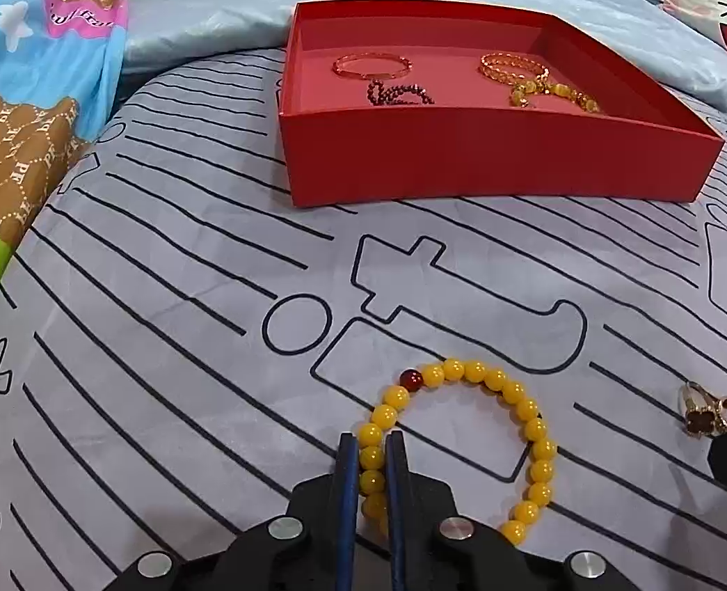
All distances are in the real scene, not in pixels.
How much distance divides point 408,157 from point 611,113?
0.21 m

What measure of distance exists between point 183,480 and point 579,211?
0.21m

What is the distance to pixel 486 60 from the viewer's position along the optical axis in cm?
32.2

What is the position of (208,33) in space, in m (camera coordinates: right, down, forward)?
(-0.141, -0.243, 0.320)

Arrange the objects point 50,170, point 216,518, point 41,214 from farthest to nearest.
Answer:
point 50,170, point 41,214, point 216,518

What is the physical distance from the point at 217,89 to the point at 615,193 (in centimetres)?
28.9

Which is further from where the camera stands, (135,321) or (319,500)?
(135,321)

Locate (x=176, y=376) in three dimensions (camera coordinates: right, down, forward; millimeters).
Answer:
(-67, 28, 140)

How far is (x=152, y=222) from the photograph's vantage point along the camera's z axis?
0.19 m

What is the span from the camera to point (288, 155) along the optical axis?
0.17 meters

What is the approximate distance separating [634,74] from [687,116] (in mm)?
64

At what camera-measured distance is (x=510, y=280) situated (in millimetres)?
166

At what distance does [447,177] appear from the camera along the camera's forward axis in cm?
18.7

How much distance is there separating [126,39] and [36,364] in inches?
13.90

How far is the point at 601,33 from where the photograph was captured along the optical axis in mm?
350

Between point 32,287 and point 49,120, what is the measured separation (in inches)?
6.64

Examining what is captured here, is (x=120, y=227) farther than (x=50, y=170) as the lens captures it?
No

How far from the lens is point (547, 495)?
110mm

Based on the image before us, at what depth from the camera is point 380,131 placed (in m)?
0.17

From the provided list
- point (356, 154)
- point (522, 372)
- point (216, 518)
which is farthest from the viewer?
point (356, 154)

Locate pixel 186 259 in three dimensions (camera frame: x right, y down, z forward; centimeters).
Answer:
(-7.7, -1.7, 17.6)

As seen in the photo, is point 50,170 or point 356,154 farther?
point 50,170

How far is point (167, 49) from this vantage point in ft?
1.06
